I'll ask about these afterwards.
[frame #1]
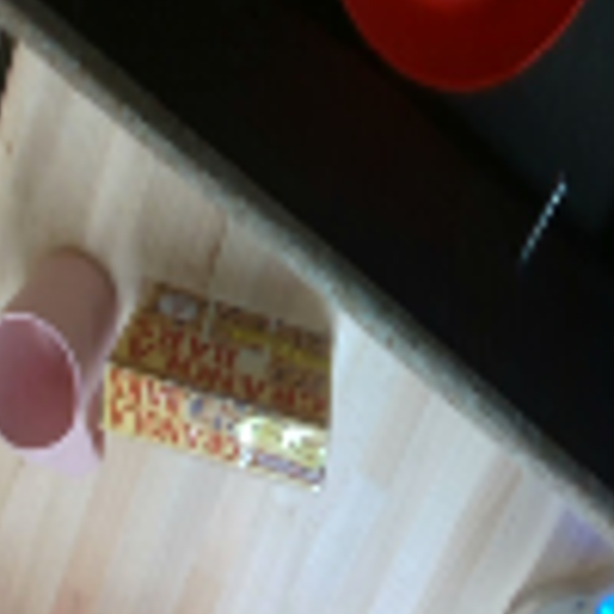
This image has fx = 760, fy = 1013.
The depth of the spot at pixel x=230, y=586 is 63.4 centimeters.
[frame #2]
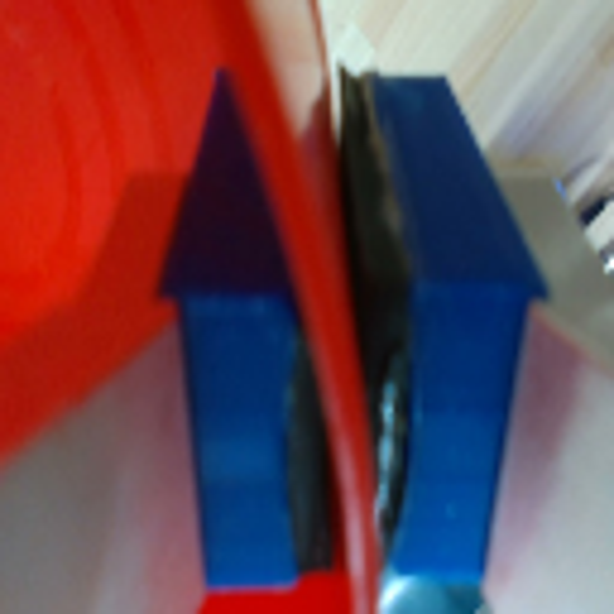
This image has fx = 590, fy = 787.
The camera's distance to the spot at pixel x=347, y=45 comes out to 58.8 centimeters.
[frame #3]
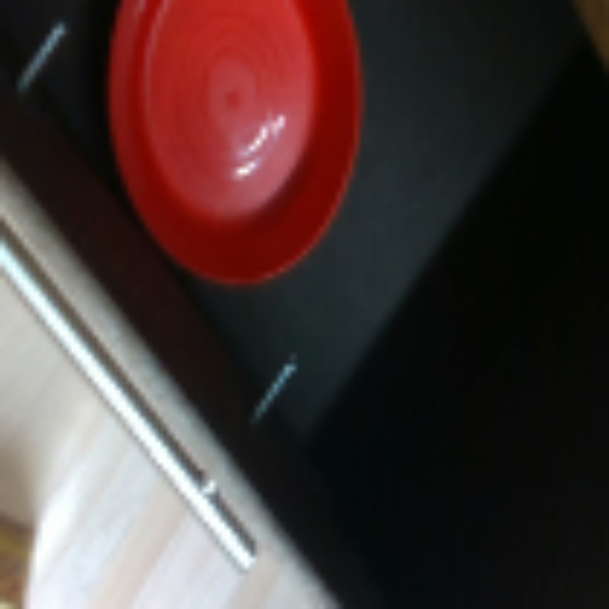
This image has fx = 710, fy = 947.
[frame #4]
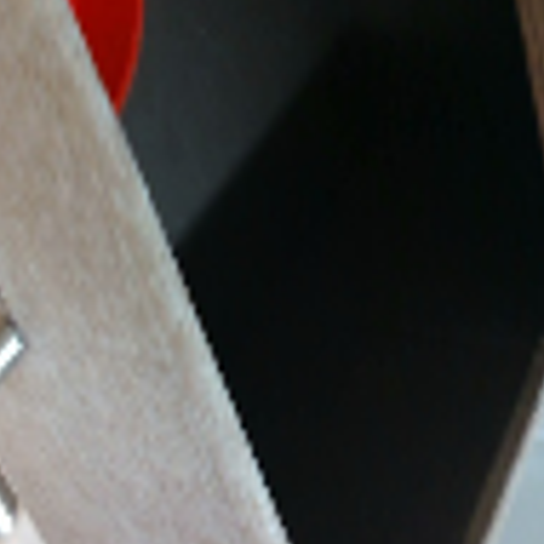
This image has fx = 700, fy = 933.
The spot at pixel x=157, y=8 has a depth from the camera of 36.1 centimeters.
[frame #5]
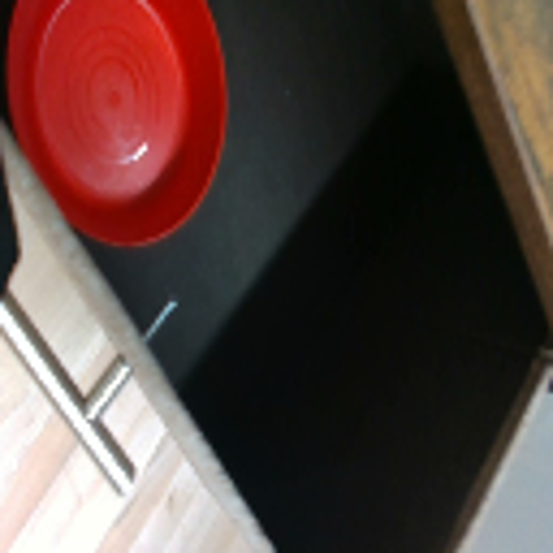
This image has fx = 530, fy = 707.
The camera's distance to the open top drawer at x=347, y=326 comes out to 36.8 centimeters.
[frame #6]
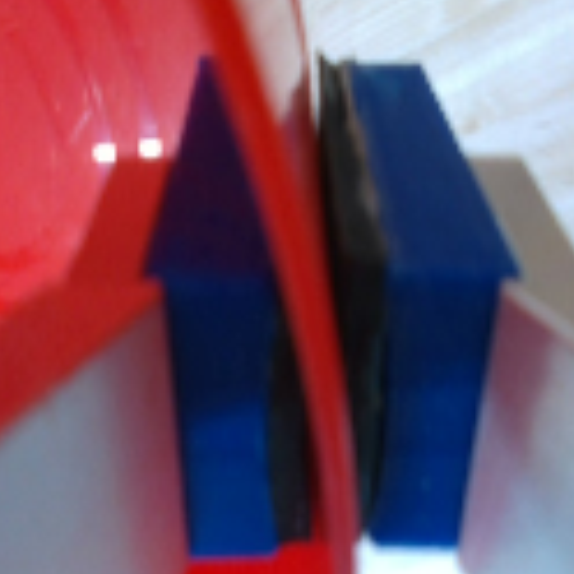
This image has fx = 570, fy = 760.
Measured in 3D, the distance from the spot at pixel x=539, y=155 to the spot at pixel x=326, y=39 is 10.5 centimeters.
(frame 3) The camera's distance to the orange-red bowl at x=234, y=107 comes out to 36.7 centimeters.
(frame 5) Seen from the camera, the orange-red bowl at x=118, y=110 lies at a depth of 33.0 centimeters.
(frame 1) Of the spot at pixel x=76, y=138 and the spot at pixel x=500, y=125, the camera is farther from the spot at pixel x=76, y=138.
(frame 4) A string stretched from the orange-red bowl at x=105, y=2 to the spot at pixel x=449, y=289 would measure 18.4 centimeters.
